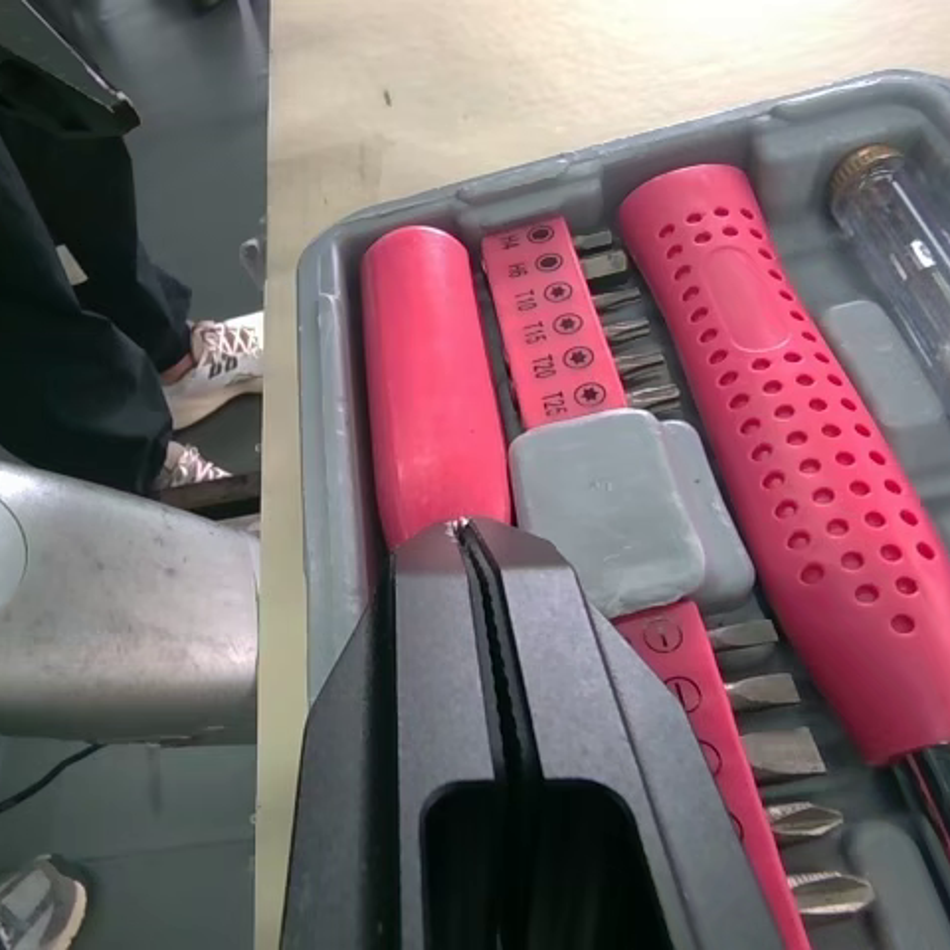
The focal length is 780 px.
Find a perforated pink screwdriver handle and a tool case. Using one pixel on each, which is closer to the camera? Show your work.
Perforated pink screwdriver handle: pixel (854, 569), depth ≈ 9.7 cm
Tool case: pixel (788, 143), depth ≈ 13.7 cm
Compare the depths: 9.7 < 13.7
Closer to the camera: perforated pink screwdriver handle
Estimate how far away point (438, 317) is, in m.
0.134
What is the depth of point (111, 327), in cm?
80.5
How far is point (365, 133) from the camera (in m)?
0.202
